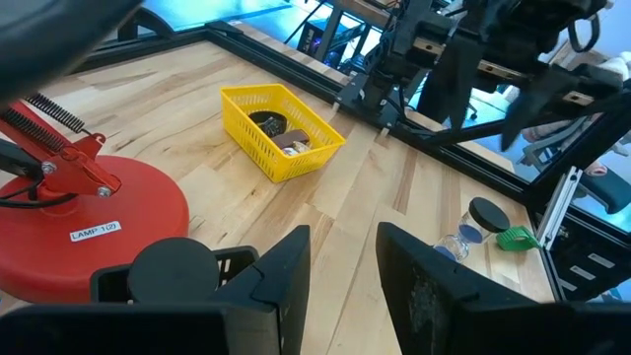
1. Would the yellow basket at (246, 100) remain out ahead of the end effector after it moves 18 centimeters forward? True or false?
true
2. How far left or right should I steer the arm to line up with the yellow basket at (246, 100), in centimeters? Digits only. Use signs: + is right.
-11.4
